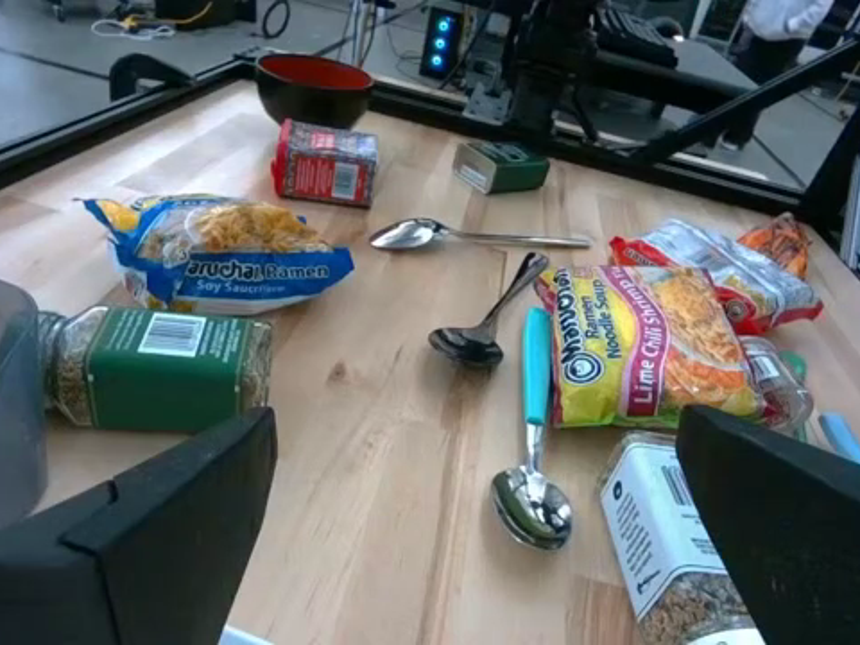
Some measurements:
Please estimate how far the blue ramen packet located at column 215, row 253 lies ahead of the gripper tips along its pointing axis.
about 220 mm
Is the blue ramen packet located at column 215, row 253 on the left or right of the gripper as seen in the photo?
left
